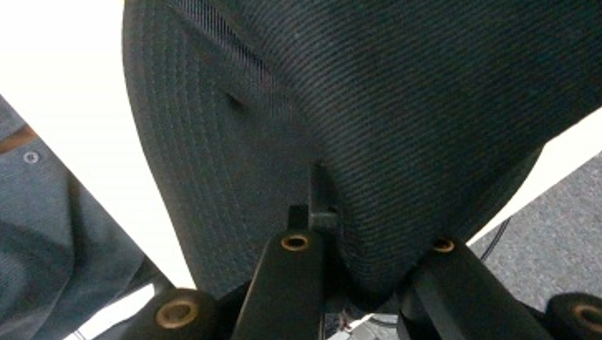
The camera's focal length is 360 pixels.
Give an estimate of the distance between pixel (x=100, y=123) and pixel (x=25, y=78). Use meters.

0.087 meters

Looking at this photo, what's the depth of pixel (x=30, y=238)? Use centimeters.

39.4 centimeters

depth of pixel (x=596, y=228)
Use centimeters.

86.7 centimeters

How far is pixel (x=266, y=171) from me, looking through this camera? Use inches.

7.1 inches

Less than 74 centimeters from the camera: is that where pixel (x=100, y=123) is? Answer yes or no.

yes

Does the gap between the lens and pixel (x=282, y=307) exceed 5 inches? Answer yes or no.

no

